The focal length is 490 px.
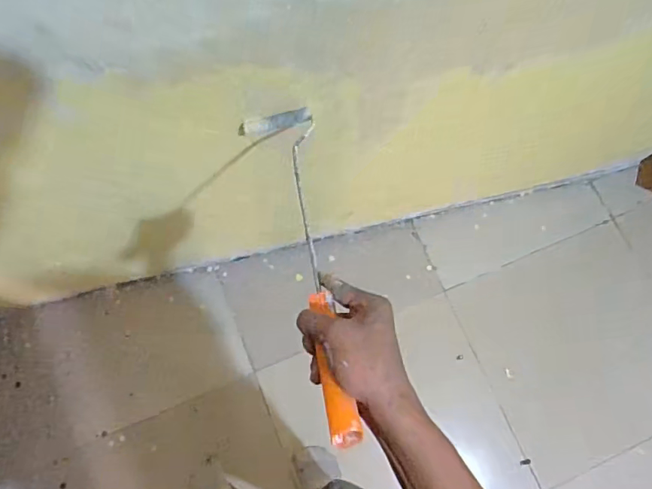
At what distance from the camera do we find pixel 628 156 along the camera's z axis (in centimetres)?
144.6

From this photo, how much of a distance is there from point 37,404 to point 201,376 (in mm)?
434

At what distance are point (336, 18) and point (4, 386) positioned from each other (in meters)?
1.322

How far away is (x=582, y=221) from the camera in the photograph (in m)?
1.475

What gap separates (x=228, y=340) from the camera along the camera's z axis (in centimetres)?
145.7

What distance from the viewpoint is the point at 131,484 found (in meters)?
1.348

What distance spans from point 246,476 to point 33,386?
63.2cm

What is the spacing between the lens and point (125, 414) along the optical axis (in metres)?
1.397

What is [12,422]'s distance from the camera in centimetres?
135.3

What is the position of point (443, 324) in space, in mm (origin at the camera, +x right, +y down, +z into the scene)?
(342, 233, 1421)

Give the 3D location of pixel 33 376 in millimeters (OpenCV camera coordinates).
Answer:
(-799, 362, 1386)

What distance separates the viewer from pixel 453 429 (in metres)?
1.363

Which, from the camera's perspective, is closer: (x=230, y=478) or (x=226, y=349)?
(x=230, y=478)

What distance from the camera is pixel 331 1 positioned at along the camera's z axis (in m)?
0.620

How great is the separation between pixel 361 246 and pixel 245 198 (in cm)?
37.2

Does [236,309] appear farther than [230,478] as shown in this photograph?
Yes

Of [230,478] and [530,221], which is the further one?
[530,221]

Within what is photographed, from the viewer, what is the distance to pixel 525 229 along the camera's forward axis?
148.7 centimetres

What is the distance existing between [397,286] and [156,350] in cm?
72.7

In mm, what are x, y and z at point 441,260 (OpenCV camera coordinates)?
(348, 49, 1471)

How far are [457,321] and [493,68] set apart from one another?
0.777 metres
